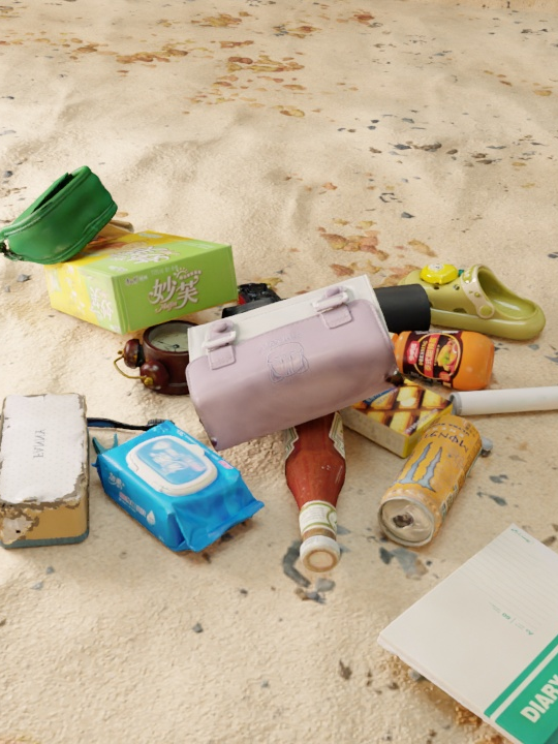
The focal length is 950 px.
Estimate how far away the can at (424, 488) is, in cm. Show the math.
Edges: (461, 417), (396, 543)
Real span across the view ≈ 13.5 cm
Apparent span = sqrt((461 - 396)^2 + (543 - 417)^2) = 142 px
Distance from the camera = focal length * real span / apparent span = 950 * 13.5 / 142 = 90.3 cm
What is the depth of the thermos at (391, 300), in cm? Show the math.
Edges: (222, 316), (430, 304)
Real span across the view ≈ 24.5 cm
Apparent span = sqrt((430 - 222)^2 + (316 - 304)^2) = 208 px
Distance from the camera = focal length * real span / apparent span = 950 * 24.5 / 208 = 111.9 cm
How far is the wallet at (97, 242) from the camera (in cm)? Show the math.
Edges: (45, 264), (129, 221)
Real span across the view ≈ 12.0 cm
Apparent span = sqrt((129 - 45)^2 + (264 - 221)^2) = 94 px
Distance from the camera = focal length * real span / apparent span = 950 * 12.0 / 94 = 121.3 cm
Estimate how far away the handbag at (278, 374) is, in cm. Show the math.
Edges: (188, 393), (387, 327)
Real span across the view ≈ 20.7 cm
Apparent span = sqrt((387 - 188)^2 + (393 - 327)^2) = 210 px
Distance from the camera = focal length * real span / apparent span = 950 * 20.7 / 210 = 93.6 cm
